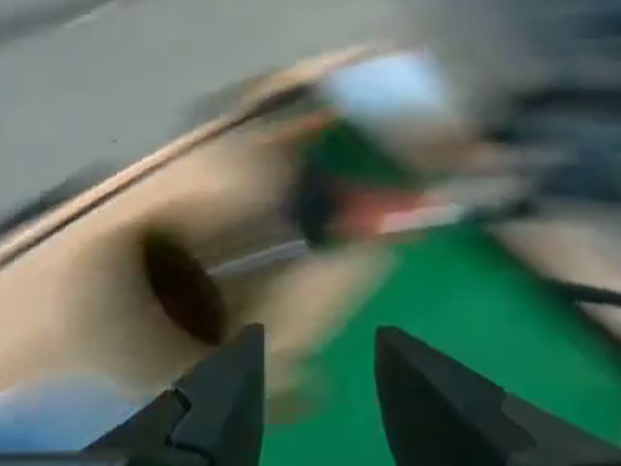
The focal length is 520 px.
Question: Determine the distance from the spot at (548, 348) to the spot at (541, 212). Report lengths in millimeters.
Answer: 217 millimeters

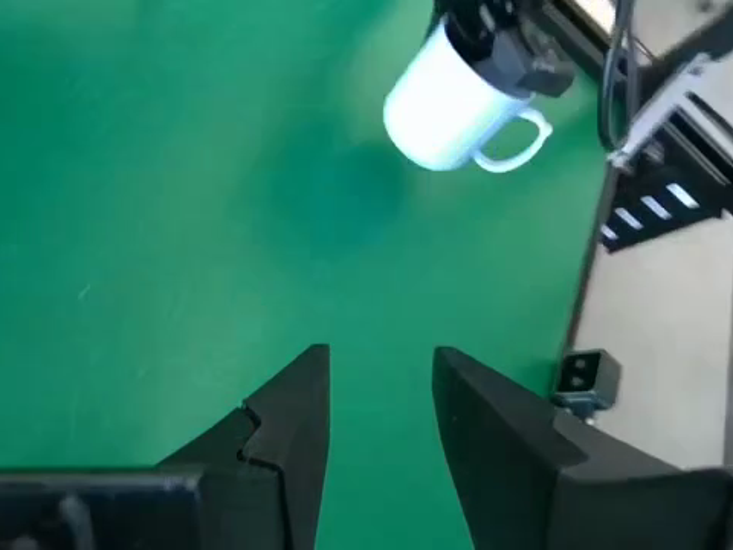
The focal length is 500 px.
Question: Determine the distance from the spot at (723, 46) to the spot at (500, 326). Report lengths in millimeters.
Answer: 433 millimeters

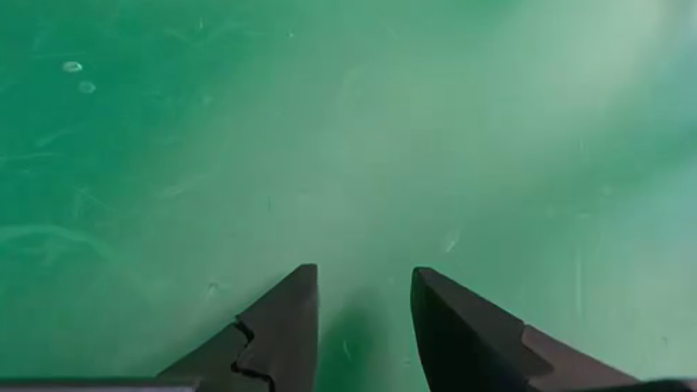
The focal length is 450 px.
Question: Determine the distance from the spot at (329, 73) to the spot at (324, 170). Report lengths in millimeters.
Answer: 31 millimeters

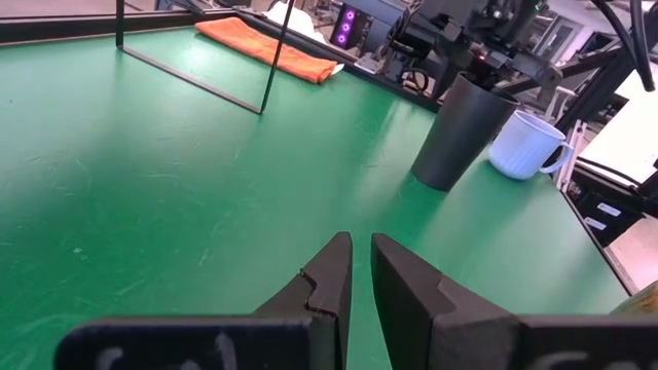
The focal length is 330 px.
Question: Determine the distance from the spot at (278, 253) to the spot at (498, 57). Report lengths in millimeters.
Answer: 316 millimeters

